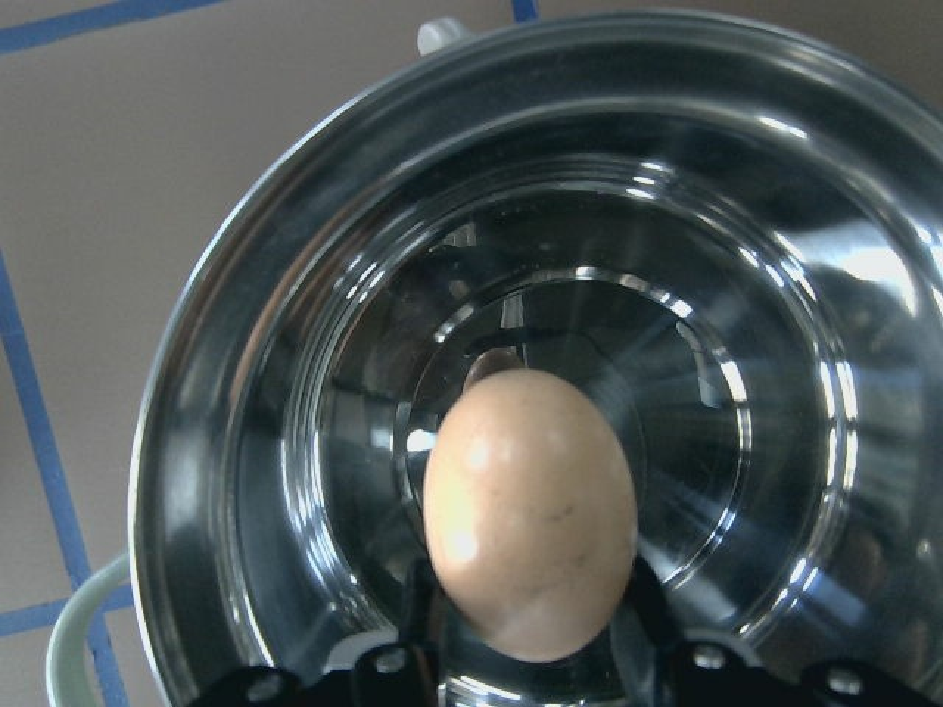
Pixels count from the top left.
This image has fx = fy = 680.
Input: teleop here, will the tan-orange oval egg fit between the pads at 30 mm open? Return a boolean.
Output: false
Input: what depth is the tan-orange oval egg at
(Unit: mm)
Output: 131 mm
